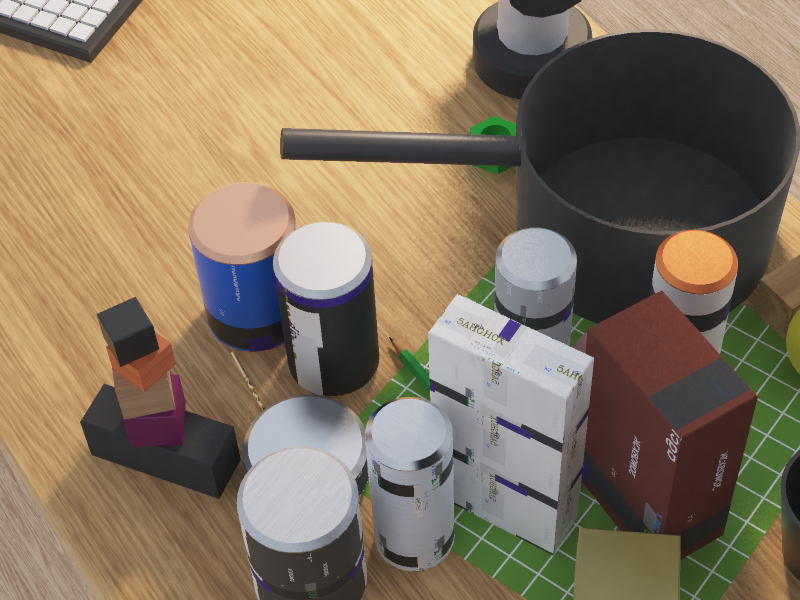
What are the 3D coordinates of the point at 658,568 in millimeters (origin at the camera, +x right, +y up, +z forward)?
(159, -166, 999)

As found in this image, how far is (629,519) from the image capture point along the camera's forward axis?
1057 millimetres

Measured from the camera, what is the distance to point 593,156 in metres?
1.282

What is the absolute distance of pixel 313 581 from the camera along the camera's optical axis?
99.1cm

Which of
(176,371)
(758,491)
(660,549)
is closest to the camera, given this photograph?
(660,549)

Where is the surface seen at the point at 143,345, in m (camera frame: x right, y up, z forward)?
(-0.159, -0.028, 1.006)

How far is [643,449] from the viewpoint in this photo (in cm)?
98.5

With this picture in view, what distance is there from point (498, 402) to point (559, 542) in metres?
0.149

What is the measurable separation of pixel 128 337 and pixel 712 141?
51.5cm

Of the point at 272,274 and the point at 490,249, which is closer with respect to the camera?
the point at 272,274

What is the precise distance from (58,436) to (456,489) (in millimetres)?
287

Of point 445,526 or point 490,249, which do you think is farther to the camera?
point 490,249

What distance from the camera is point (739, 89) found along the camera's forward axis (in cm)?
121.0

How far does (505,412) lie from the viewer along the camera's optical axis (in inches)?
38.31

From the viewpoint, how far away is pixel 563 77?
1.213m

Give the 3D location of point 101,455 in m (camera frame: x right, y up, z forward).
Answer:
(-0.207, -0.108, 1.125)

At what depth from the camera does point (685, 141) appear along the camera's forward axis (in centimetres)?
128.3

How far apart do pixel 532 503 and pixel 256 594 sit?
18.9 centimetres

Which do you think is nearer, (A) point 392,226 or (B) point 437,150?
(B) point 437,150

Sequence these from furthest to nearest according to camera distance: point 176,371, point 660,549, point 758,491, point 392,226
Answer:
point 392,226
point 176,371
point 758,491
point 660,549

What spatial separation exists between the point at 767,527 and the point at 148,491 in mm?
419

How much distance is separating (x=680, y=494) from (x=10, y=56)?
71.6 cm

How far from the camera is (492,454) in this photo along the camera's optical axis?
101.9 cm
